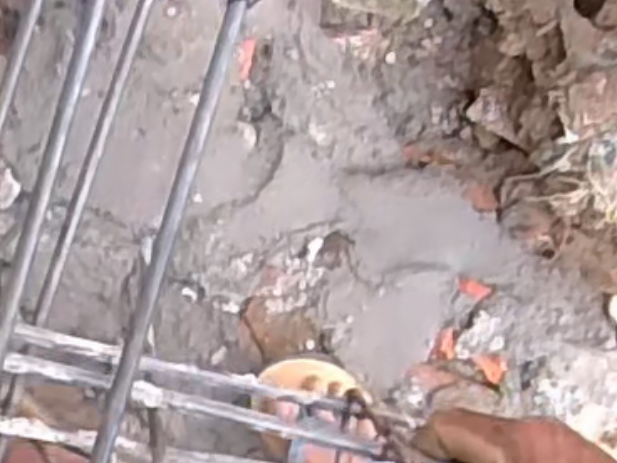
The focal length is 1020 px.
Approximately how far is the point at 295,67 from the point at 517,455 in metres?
0.684

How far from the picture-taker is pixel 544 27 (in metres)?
0.988

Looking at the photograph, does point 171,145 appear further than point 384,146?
No

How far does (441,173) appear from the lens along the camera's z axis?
3.636 ft

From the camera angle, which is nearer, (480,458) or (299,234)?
(480,458)

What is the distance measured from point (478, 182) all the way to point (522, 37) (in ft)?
0.614

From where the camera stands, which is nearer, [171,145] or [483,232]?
[171,145]

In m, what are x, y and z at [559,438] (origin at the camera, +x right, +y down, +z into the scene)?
(0.112, 0.093, 0.467)

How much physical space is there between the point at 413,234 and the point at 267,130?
0.185 meters

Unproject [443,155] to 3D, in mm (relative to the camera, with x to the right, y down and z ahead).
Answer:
(150, -85, 1145)

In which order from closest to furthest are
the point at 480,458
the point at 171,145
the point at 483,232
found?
the point at 480,458 → the point at 171,145 → the point at 483,232

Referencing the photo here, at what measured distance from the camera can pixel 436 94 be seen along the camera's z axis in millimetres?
1138

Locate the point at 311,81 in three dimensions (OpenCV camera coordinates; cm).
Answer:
(0.3, -16.0, 108.5)

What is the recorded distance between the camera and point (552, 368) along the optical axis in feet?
3.597

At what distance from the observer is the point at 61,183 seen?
1.007 meters

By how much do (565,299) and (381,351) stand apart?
216 mm

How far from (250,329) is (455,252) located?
23.5 centimetres

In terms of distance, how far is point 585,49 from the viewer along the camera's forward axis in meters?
0.962

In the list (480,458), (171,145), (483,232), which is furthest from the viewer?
(483,232)

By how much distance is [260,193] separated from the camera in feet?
3.393

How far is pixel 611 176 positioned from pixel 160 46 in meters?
0.457

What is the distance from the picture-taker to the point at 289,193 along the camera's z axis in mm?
1050

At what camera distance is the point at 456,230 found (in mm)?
1097
